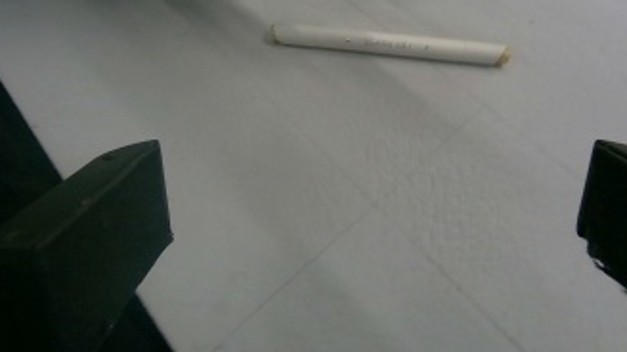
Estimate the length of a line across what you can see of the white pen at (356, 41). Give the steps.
Real size ≈ 14.6 cm
Edges: (270, 32), (509, 57)
Size in the image = √((509 − 270)² + (57 − 32)²) = 240 px
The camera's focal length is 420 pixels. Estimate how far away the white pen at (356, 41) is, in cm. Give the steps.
Distance = focal length × real size ÷ size in the image = 420 × 14.6 ÷ 240 = 25.6 cm
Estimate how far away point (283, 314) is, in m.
0.180
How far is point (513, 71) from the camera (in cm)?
25.6
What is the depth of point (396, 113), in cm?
23.7
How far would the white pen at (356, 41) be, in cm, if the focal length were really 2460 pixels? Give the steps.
Distance = focal length × real size ÷ size in the image = 2460 × 14.6 ÷ 240 = 149.7 cm
